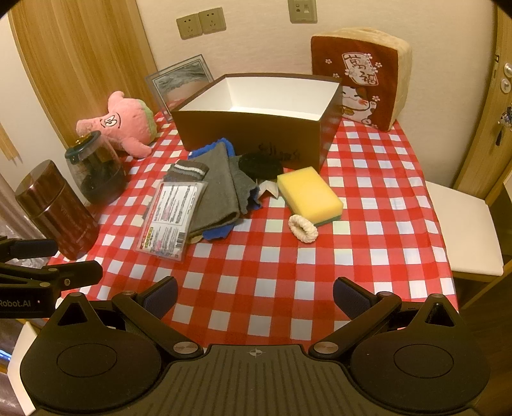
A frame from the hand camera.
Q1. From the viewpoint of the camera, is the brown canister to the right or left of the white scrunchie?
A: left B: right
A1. A

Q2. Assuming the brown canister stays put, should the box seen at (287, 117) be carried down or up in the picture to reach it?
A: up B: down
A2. B

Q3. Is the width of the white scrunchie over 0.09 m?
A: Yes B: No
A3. B

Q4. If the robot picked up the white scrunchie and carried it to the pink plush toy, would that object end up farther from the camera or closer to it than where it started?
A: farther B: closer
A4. A

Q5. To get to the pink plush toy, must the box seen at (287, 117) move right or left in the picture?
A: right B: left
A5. B

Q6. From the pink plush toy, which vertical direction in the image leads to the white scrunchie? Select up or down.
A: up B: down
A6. B

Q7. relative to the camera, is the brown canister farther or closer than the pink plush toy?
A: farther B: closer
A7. B

